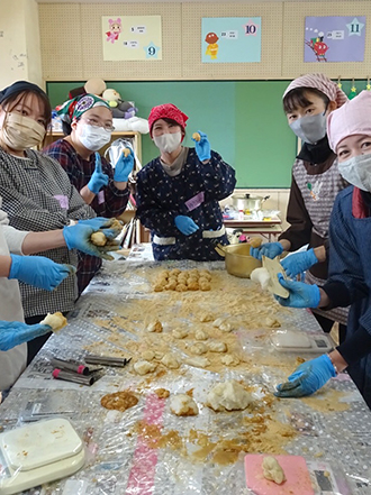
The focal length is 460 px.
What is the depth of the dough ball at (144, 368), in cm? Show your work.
Endpoints: (132, 367), (155, 368)
Physical size ≈ 7.2 cm
Size in the image = √((155 - 132)² + (368 - 367)²) = 23 px
Distance from the camera = focal length · physical size / size in the image = 460 · 7.2 / 23 = 144.0 cm
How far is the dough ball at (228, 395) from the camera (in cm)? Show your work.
Endpoints: (206, 398), (251, 398)
Physical size ≈ 12.2 cm
Size in the image = 251 - 206 = 45 px
Distance from the camera = focal length · physical size / size in the image = 460 · 12.2 / 45 = 124.7 cm
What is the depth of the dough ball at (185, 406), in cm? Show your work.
Endpoints: (169, 405), (197, 405)
Physical size ≈ 7.4 cm
Size in the image = 197 - 169 = 28 px
Distance from the camera = focal length · physical size / size in the image = 460 · 7.4 / 28 = 121.6 cm
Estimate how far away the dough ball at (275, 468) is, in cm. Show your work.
Endpoints: (264, 456), (281, 484)
Physical size ≈ 6.9 cm
Size in the image = √((281 - 264)² + (484 - 456)²) = 33 px
Distance from the camera = focal length · physical size / size in the image = 460 · 6.9 / 33 = 96.2 cm
